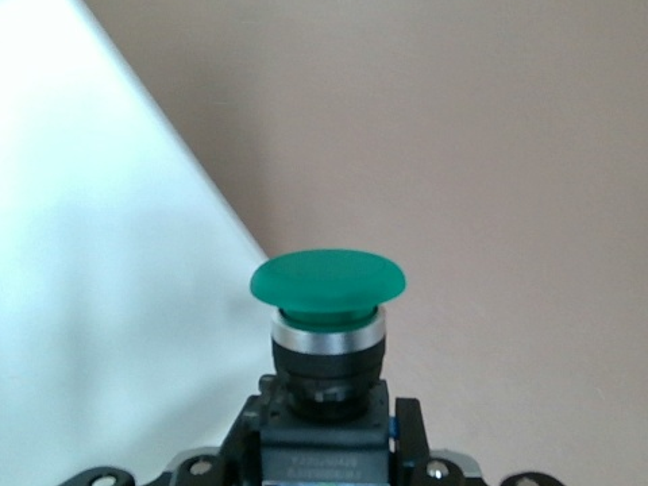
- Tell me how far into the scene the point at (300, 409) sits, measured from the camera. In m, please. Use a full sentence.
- Looking through the camera, the point at (300, 409) is about 0.129 m away.
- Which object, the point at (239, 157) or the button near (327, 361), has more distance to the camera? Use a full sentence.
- Between the point at (239, 157) and the button near (327, 361), the greater distance from the camera belongs to the point at (239, 157).
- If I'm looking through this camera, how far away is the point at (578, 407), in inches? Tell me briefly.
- The point at (578, 407) is at a depth of 13.7 in.
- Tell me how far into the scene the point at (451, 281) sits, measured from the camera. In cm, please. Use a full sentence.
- Seen from the camera, the point at (451, 281) lies at a depth of 35.7 cm.
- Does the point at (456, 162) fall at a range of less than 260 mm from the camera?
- No.
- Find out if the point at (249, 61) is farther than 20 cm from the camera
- Yes.
